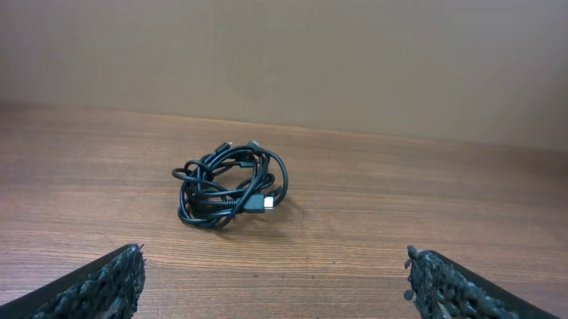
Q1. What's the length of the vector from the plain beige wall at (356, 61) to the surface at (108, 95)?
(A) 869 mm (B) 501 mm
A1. (B) 501 mm

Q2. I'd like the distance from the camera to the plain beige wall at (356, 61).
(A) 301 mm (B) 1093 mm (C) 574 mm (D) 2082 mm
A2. (C) 574 mm

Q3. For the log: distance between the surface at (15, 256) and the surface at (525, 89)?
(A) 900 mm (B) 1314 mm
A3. (A) 900 mm

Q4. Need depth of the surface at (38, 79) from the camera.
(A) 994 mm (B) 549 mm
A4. (B) 549 mm

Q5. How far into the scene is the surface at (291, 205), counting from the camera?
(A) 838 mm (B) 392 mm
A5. (B) 392 mm

